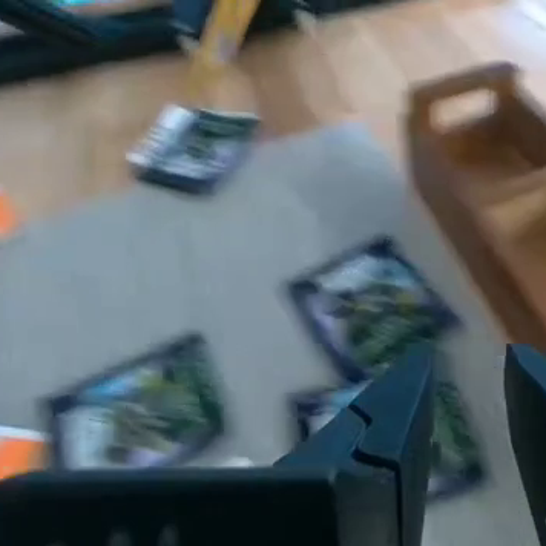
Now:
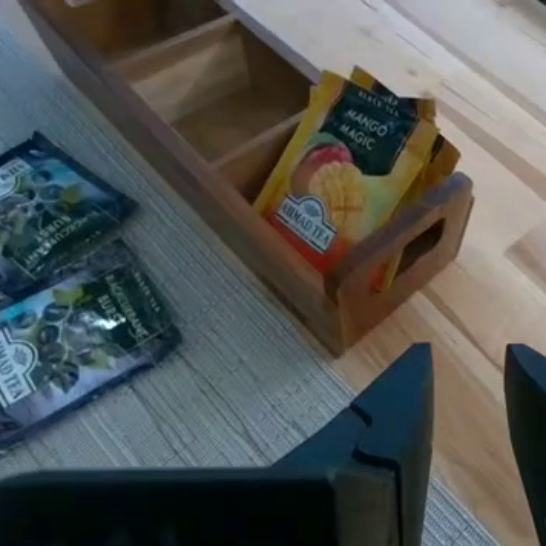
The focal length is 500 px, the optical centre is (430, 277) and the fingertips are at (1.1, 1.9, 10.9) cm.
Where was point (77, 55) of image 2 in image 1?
[438, 171]
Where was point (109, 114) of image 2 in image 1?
[448, 230]
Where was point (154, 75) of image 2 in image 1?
[501, 203]
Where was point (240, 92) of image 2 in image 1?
out of view
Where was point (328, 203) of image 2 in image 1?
out of view
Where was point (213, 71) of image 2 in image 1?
out of view
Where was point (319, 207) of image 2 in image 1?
out of view
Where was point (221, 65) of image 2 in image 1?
out of view
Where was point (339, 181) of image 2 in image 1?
out of view
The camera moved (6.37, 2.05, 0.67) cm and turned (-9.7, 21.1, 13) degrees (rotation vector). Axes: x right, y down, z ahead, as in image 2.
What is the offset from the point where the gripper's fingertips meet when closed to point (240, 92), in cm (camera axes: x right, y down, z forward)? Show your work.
Match in image 1: out of view, so can't triangulate
Depth ≈ 27.4 cm
Right of the camera ≈ -10.6 cm
Down from the camera ≈ -10.2 cm
Offset = (right, down, depth) − fingertips = (-10.6, -10.2, 27.4) − (1.1, 1.9, 10.9) = (-11.7, -12.1, 16.5) cm
Between the fingers? no
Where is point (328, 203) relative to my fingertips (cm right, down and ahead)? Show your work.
Match in image 1: out of view, so can't triangulate
Depth ≈ 20.0 cm
Right of the camera = (x − centre x) × depth ÷ focal length = (328 − 430) × 20.0 ÷ 500 = -4.1 cm
Down from the camera = (y − centre y) × depth ÷ focal length = (203 − 277) × 20.0 ÷ 500 = -3.0 cm
Offset = (right, down, depth) − fingertips = (-4.1, -3.0, 20.0) − (1.1, 1.9, 10.9) = (-5.2, -4.9, 9.1) cm
Between the fingers? no
